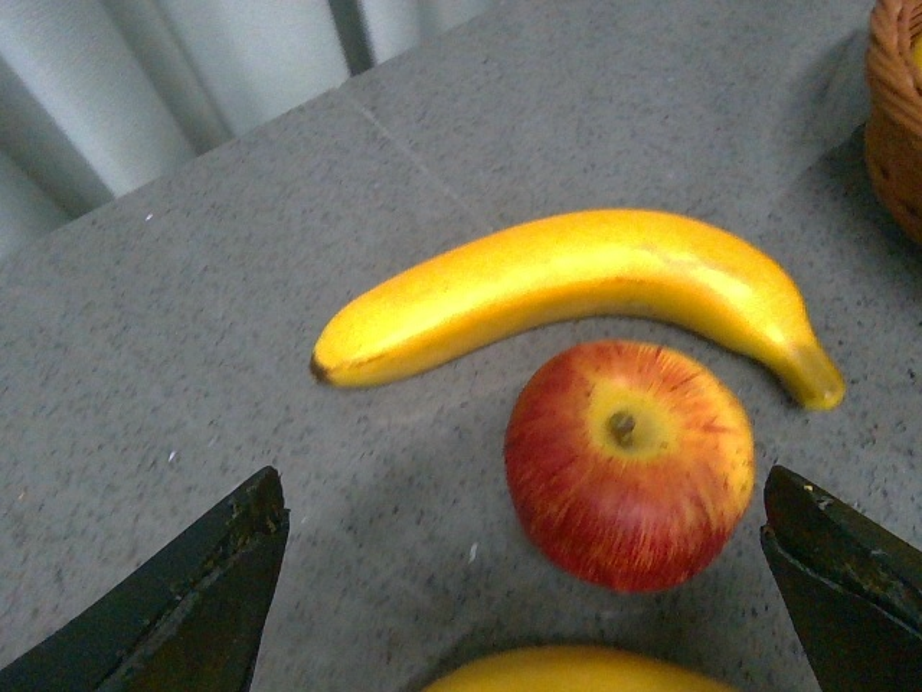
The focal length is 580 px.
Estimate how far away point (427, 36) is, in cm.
37.7
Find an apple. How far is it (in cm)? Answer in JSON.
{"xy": [631, 457], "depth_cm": 15.0}
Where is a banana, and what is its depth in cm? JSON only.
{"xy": [636, 263], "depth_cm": 23.6}
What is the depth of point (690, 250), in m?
0.233
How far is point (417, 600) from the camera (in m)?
0.202
